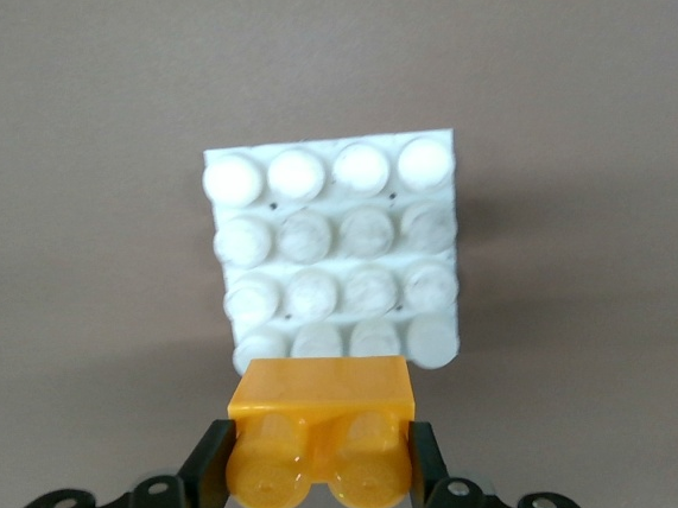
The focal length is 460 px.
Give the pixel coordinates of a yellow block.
[320, 429]
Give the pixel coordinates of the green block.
Can't see any green block
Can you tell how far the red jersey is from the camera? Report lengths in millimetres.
Not in the image
